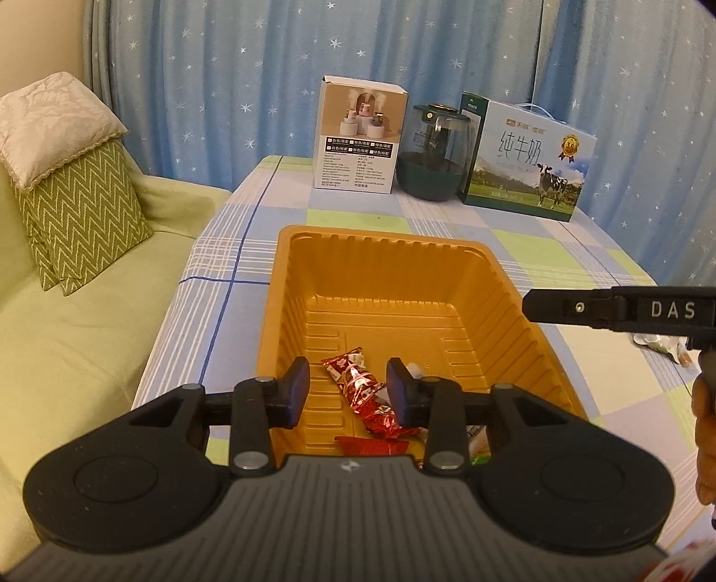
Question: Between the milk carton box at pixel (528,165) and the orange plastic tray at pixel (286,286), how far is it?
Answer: In the real scene, the orange plastic tray at pixel (286,286) and the milk carton box at pixel (528,165) are separated by 0.531 metres, point to point.

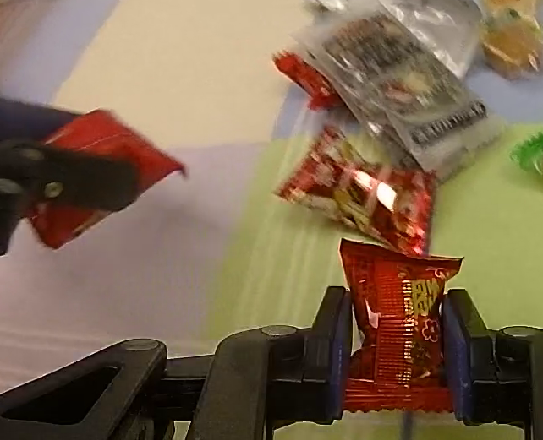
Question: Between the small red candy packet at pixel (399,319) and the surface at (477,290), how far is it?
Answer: In the real scene, the surface at (477,290) and the small red candy packet at pixel (399,319) are separated by 0.071 metres, point to point.

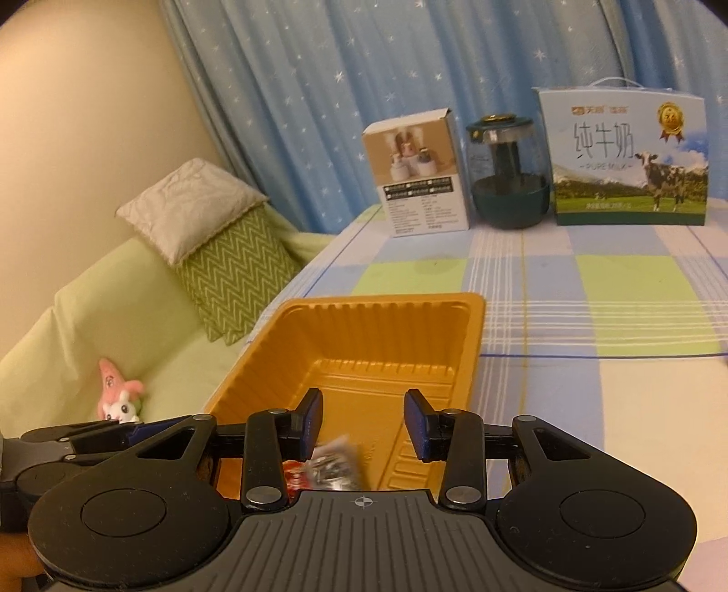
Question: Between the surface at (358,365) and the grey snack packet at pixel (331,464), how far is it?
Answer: In the real scene, the grey snack packet at pixel (331,464) and the surface at (358,365) are separated by 0.128 metres, point to point.

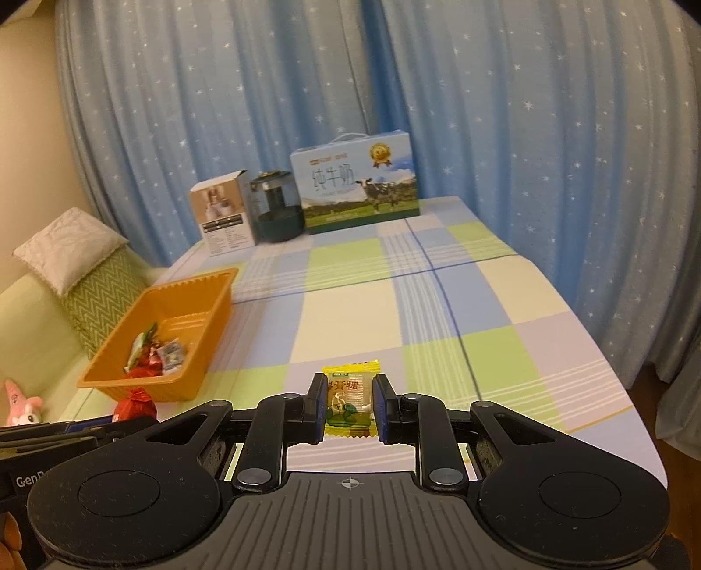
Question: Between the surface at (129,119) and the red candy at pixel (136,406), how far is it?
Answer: In the real scene, the red candy at pixel (136,406) and the surface at (129,119) are separated by 1.491 metres, point to point.

